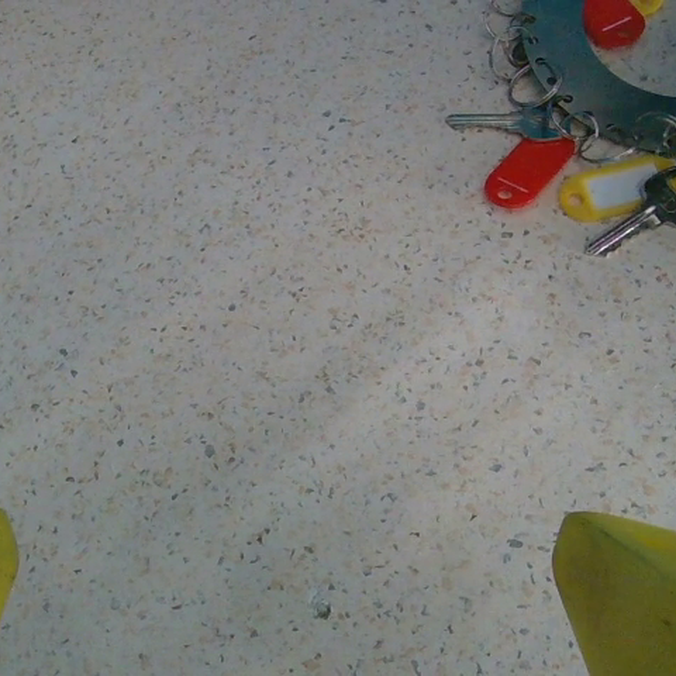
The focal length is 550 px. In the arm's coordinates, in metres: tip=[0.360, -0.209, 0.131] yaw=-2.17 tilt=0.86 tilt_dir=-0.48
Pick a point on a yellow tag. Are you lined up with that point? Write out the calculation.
Yellow tag: at (602, 193)
Where the gripper would land if lowered vertically: (330, 549)
Offset right in the picture ≈ 0.118 m
Offset up in the picture ≈ 0.138 m
Picture right, in the arm's axes = (cos(yaw), sin(yaw)) = (cos(-2.17), sin(-2.17)) = (-0.564, -0.826)
Picture up, in the arm's axes = (-sin(yaw), cos(yaw)) = (0.826, -0.564)
Move = offset right * picture right + offset up * picture up = 0.118 * (-0.564, -0.826) + 0.138 * (0.826, -0.564) = (0.047, -0.175) m
Goal = tip + move = (0.360, -0.209) + (0.047, -0.175) = (0.407, -0.384) m
Distance to move = sqrt(0.047^2 + (-0.175)^2) = 0.181 m
Lined up (within 0.02 m)? 0.181 >= 0.02, so no
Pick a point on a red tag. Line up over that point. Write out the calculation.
Red tag: at (530, 168)
Where the gripper would land if lowered vertically: (330, 549)
Offset right in the picture ≈ 0.091 m
Offset up in the picture ≈ 0.153 m
Picture right, in the arm's axes = (cos(yaw), sin(yaw)) = (cos(-2.17), sin(-2.17)) = (-0.564, -0.826)
Picture up, in the arm's axes = (-sin(yaw), cos(yaw)) = (0.826, -0.564)
Move = offset right * picture right + offset up * picture up = 0.091 * (-0.564, -0.826) + 0.153 * (0.826, -0.564) = (0.075, -0.161) m
Goal = tip + move = (0.360, -0.209) + (0.075, -0.161) = (0.435, -0.370) m
Distance to move = sqrt(0.075^2 + (-0.161)^2) = 0.178 m
Lined up already (within 0.02 m)? 0.178 >= 0.02, so no
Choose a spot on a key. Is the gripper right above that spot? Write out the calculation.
Key: at (533, 126)
Where the gripper would land if lowered vertically: (330, 549)
Offset right in the picture ≈ 0.098 m
Offset up in the picture ≈ 0.178 m
Picture right, in the arm's axes = (cos(yaw), sin(yaw)) = (cos(-2.17), sin(-2.17)) = (-0.564, -0.826)
Picture up, in the arm's axes = (-sin(yaw), cos(yaw)) = (0.826, -0.564)
Move = offset right * picture right + offset up * picture up = 0.098 * (-0.564, -0.826) + 0.178 * (0.826, -0.564) = (0.092, -0.181) m
Goal = tip + move = (0.360, -0.209) + (0.092, -0.181) = (0.452, -0.390) m
Distance to move = sqrt(0.092^2 + (-0.181)^2) = 0.203 m
Lined up (within 0.02 m)? 0.203 >= 0.02, so no
